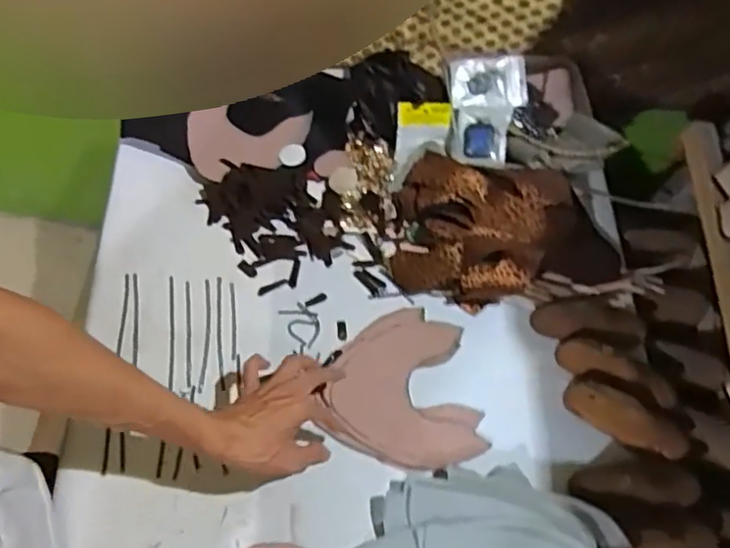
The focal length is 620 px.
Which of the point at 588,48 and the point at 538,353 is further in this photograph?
the point at 588,48

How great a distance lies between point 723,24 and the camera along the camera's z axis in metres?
0.957

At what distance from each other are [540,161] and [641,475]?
38.8 cm

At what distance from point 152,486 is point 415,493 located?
281 millimetres

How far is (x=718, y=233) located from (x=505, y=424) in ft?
1.086

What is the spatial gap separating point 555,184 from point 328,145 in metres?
0.298

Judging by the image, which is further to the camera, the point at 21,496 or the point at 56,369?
the point at 21,496

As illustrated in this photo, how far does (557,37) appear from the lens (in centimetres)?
100.6

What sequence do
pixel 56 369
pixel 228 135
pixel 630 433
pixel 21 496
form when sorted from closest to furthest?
1. pixel 56 369
2. pixel 21 496
3. pixel 630 433
4. pixel 228 135

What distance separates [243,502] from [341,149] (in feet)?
1.560

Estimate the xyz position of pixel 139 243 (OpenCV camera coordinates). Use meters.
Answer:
(-0.289, -0.039, 0.755)

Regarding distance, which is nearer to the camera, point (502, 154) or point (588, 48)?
point (502, 154)

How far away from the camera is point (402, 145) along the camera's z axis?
2.760 feet

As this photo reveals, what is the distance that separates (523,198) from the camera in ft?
2.666

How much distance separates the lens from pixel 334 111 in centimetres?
86.9

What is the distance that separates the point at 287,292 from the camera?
2.562 ft

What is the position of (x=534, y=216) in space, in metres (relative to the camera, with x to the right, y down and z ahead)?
(0.203, -0.072, 0.806)

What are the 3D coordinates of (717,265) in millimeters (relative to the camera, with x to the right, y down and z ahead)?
(399, -11, 788)

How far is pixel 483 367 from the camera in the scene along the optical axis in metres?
0.783

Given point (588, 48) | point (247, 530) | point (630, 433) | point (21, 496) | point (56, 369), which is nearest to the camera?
point (56, 369)

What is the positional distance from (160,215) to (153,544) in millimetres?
394

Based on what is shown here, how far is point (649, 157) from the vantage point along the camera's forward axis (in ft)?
3.869

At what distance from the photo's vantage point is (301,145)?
0.855 metres
